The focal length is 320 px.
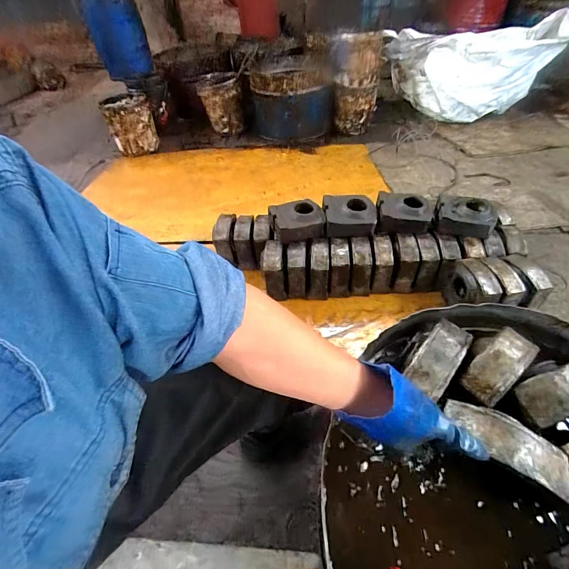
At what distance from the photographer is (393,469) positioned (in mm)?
494

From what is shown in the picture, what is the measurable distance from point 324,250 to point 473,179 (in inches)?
47.36

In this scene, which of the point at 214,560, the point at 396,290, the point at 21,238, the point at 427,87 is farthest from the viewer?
the point at 427,87

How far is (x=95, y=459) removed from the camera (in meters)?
0.269

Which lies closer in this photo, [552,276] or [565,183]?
[552,276]

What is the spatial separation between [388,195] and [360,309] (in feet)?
1.414

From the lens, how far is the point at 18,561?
0.739 feet

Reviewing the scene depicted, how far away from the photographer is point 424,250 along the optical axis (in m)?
1.092

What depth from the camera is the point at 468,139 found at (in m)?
2.086

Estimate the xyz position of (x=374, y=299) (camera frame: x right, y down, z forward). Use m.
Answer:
(0.333, 0.045, 1.171)

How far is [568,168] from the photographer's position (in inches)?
66.77

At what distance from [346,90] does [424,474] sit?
2.016 metres

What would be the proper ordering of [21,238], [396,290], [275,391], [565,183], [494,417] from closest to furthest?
1. [21,238]
2. [275,391]
3. [494,417]
4. [396,290]
5. [565,183]

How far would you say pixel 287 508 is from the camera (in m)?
0.755

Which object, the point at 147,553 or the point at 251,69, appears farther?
the point at 251,69

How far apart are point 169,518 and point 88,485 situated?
629mm

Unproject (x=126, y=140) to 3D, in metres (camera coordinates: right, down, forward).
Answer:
(-1.115, -1.034, 2.225)

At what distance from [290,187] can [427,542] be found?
165.4 cm

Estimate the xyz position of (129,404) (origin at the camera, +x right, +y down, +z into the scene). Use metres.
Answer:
(-0.133, 0.101, 0.296)

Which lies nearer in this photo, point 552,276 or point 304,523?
point 304,523

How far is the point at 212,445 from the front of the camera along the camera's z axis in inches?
18.76

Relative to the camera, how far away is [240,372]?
380 millimetres

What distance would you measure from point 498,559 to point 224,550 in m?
0.517
